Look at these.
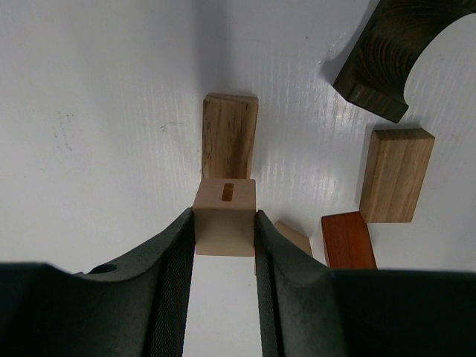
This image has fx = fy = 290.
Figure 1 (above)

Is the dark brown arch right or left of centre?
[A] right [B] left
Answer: A
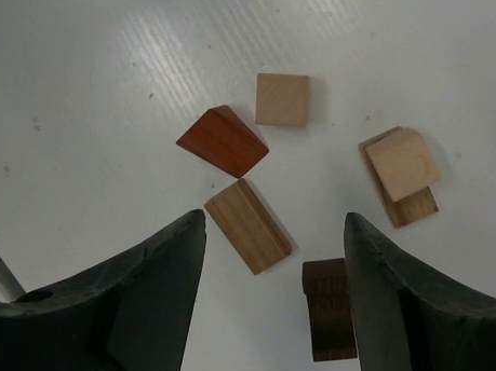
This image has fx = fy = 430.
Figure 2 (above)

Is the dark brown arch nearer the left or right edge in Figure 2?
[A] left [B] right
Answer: B
